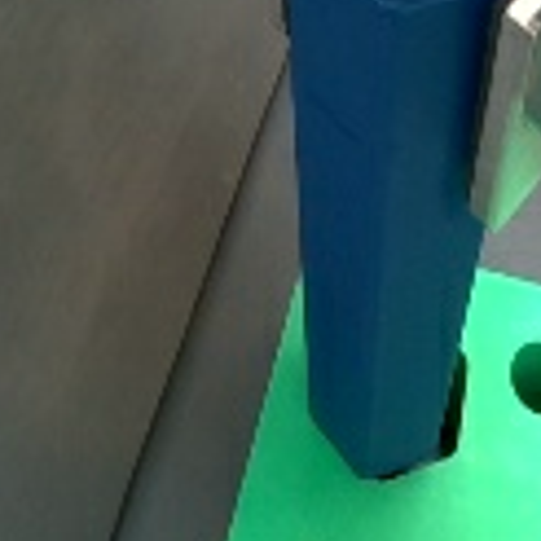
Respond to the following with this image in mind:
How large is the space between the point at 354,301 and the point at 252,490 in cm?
8.8

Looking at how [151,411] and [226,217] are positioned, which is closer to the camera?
[151,411]

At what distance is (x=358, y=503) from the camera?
228 millimetres

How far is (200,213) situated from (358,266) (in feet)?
0.60

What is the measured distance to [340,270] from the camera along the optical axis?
164 millimetres

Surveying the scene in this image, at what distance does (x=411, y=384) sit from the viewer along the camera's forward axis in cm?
18.7

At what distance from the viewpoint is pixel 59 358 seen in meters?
0.28

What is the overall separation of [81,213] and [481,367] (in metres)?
0.16

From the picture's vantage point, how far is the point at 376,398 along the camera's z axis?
0.606 feet

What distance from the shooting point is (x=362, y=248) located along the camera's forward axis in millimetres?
150

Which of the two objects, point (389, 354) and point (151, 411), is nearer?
point (389, 354)

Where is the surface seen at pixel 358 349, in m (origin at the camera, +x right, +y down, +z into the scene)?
(0.023, 0.015, 0.176)

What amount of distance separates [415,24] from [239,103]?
0.25 meters

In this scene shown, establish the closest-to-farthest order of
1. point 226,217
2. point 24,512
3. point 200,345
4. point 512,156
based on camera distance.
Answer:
1. point 512,156
2. point 24,512
3. point 200,345
4. point 226,217

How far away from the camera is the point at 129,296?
0.30 meters

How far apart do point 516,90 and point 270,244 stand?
23.0cm

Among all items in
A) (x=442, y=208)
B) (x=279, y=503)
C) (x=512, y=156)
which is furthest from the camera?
(x=279, y=503)

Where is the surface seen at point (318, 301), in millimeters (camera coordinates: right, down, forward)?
(13, 6, 183)

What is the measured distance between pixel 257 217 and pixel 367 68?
0.744 ft

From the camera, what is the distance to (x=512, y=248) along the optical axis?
12.59 inches

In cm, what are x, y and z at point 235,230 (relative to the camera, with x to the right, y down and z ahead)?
(-1.6, -1.5, 34.2)

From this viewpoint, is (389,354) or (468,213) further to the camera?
(389,354)

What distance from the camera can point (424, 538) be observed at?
22.1 cm
